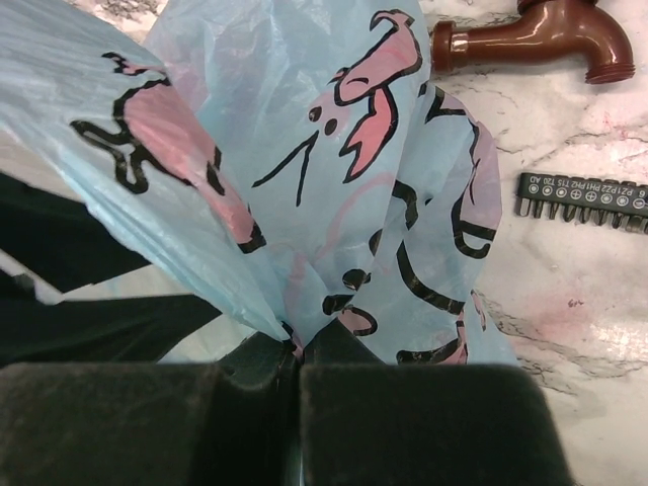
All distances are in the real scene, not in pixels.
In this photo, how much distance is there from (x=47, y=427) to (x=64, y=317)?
0.13 meters

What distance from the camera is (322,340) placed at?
9.5 centimetres

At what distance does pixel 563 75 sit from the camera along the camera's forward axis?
213mm

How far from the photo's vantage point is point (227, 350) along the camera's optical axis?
323mm

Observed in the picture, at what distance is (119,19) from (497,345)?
39.4cm

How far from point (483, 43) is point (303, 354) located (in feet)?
0.65

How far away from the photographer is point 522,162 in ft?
0.73

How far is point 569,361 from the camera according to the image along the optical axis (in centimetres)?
22.3

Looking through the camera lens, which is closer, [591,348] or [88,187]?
[88,187]

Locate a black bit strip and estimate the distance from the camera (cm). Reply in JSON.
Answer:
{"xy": [583, 198], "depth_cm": 20.6}

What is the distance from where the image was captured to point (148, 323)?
16.4cm

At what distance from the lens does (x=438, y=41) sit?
214mm

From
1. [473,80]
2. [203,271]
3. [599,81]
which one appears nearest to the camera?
[203,271]

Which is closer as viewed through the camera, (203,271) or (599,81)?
(203,271)

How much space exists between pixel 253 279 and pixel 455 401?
2.62 inches

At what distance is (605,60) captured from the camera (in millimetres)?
189

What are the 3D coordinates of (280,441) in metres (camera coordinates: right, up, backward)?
(-0.007, -0.031, -0.063)

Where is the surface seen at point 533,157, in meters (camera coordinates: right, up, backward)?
(0.116, 0.049, -0.222)
